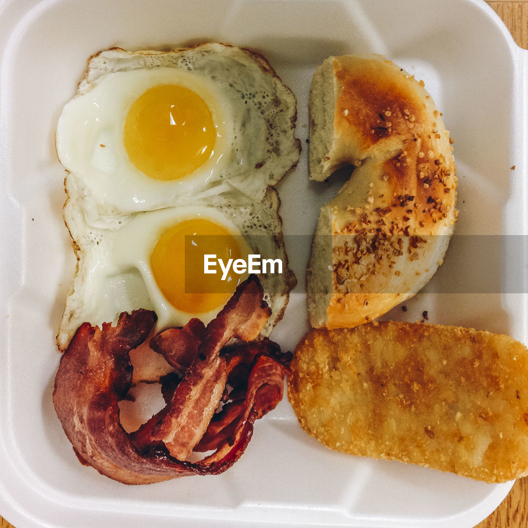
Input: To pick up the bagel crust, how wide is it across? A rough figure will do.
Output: 2 inches
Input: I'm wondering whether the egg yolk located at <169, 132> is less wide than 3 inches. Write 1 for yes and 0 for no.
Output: 1
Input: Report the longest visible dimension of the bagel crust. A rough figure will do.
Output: 4 inches
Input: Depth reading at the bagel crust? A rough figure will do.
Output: 9 inches
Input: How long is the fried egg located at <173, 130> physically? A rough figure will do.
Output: 4 inches
